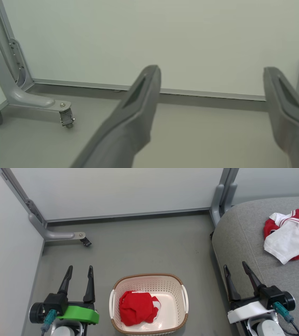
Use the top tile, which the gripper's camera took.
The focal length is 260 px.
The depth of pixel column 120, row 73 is 35.8 inches.
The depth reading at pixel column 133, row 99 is 3.8 inches.
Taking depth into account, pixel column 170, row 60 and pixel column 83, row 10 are 12.0 inches apart.
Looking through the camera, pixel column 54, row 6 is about 33.3 inches away.
